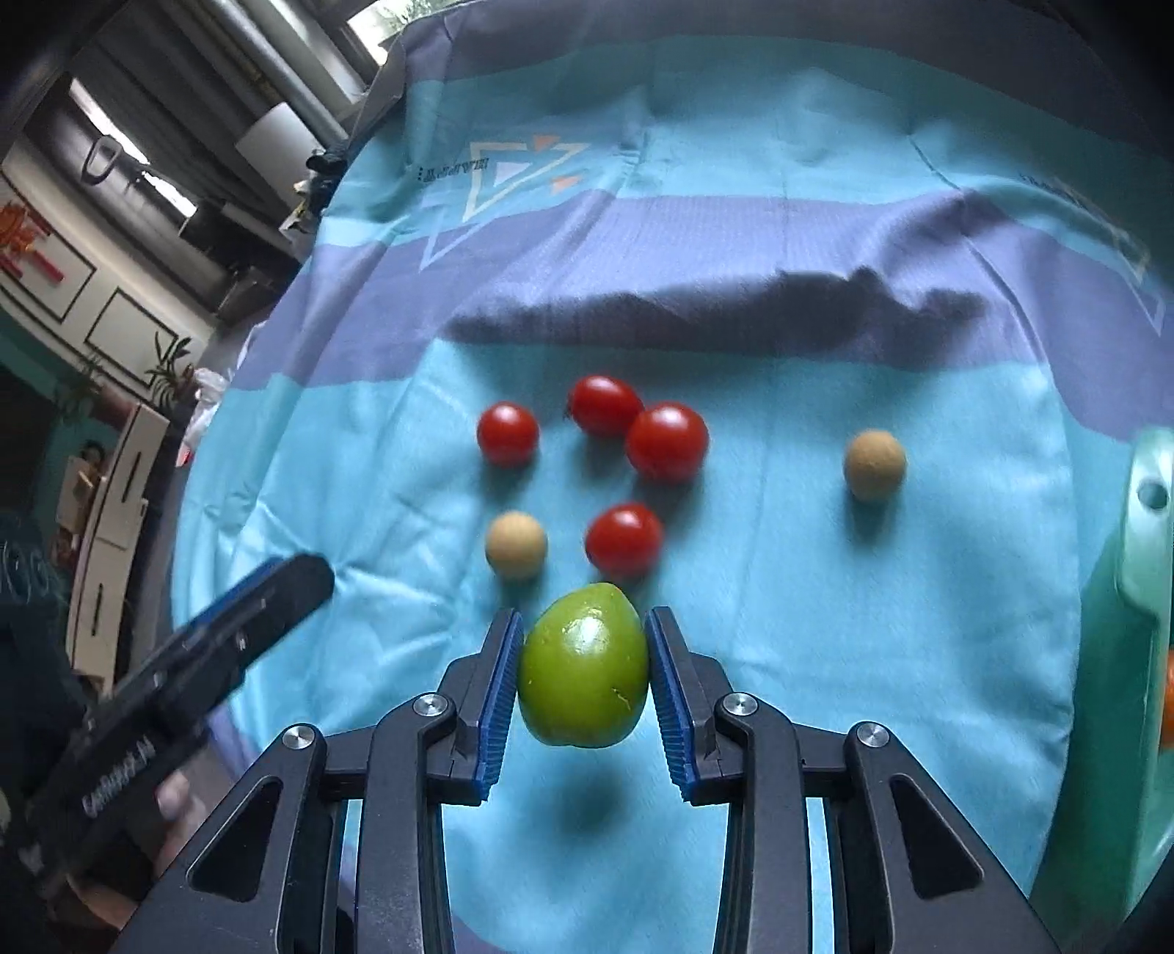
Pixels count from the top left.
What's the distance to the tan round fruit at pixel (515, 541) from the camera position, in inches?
Roughly 6.6 inches.
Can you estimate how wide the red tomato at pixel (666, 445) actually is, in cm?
2.9 centimeters, roughly.
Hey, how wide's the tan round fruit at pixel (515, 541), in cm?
roughly 2.4 centimeters
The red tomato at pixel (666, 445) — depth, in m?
I'd say 0.163 meters.
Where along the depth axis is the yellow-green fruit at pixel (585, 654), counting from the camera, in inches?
The yellow-green fruit at pixel (585, 654) sits about 4.1 inches away.
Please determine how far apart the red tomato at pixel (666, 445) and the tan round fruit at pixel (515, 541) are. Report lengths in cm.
Approximately 6.6 centimeters.
